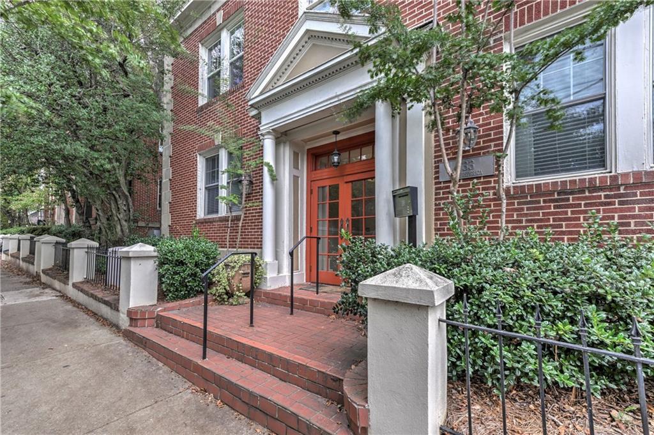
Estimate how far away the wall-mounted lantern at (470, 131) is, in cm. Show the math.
Edges: (471, 118), (465, 150)
Actual size ~ 36.7 cm
Size in the image = sqrt((471 - 465)**2 + (150 - 118)**2) = 33 px
Focal length ~ 300 px
Distance from the camera = focal length * actual size / size in the image = 300 * 36.7 / 33 = 333.6 cm
